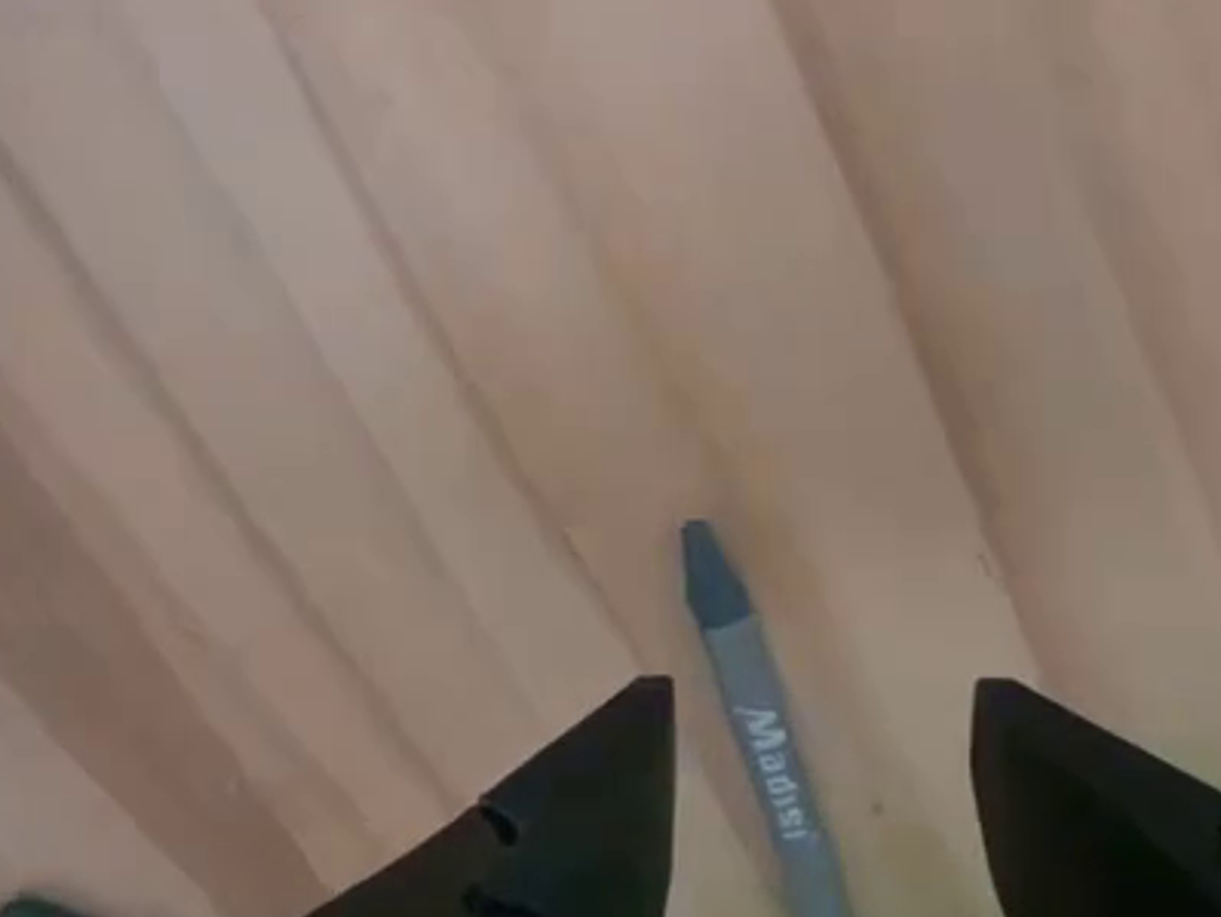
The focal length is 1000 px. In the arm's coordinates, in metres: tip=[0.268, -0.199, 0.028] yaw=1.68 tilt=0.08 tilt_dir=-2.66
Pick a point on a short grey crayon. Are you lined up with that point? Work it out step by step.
Short grey crayon: at (777, 783)
Where the gripper would land: (820, 614)
Error right in the picture ≈ -0.006 m
Error up in the picture ≈ -0.026 m
Picture right, in the arm's axes = (cos(yaw), sin(yaw)) = (cos(1.68), sin(1.68)) = (-0.109, 0.994)
Picture up, in the arm's axes = (-sin(yaw), cos(yaw)) = (-0.994, -0.109)
Move = error right · picture right + error up · picture up = -0.006 · (-0.109, 0.994) + (-0.026) · (-0.994, -0.109) = (0.026, -0.003) m
Goal = tip + move = (0.268, -0.199) + (0.026, -0.003) = (0.294, -0.202) m
Distance to move = √(0.026² + (-0.003)²) = 0.026 m
Lined up (within 0.02 m)? 0.026 ≥ 0.02, so no
